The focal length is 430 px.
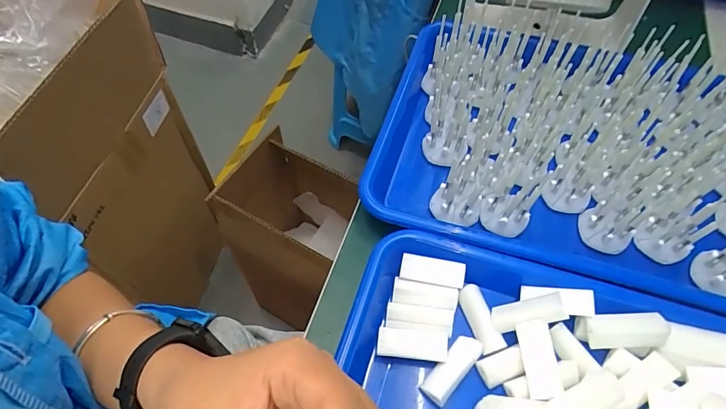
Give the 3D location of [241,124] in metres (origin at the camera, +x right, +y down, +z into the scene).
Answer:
(-0.501, -0.327, 1.775)

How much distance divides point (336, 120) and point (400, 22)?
1.484ft

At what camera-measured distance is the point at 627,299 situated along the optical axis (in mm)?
290

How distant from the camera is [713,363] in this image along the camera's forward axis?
0.895 feet

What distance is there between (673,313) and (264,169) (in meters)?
0.74

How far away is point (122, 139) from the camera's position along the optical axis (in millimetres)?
676

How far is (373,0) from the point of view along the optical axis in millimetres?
831

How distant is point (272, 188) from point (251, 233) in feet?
0.79

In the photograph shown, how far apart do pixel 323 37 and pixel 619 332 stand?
3.413ft

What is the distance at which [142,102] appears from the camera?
0.70 metres

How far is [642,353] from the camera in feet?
0.91

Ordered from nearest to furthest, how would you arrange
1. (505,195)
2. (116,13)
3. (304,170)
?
1. (505,195)
2. (116,13)
3. (304,170)

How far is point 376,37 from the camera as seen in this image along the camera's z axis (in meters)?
0.90

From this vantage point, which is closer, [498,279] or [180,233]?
[498,279]

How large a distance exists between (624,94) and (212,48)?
4.863 ft

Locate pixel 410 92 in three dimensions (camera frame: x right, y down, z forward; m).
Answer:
(0.046, -0.110, 0.426)

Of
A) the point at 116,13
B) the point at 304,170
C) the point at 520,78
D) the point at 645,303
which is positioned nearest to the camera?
the point at 645,303

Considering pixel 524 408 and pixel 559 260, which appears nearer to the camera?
pixel 524 408

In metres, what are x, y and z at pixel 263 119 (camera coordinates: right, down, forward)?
(-0.323, -0.277, 1.409)

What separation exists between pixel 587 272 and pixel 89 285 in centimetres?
35.4

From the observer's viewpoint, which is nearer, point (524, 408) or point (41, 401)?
point (41, 401)

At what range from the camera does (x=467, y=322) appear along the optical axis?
0.30 m

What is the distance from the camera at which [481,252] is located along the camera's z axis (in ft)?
1.01
